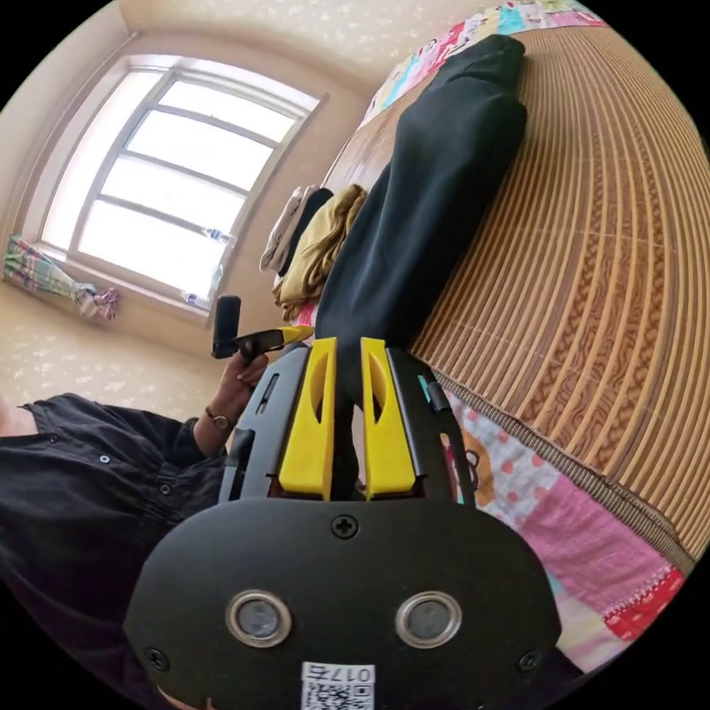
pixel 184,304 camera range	137.6 cm
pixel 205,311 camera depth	144.2 cm
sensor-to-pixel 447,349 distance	19.0 cm
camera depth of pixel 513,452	12.4 cm
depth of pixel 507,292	15.6 cm
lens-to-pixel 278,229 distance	67.9 cm
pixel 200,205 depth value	123.7 cm
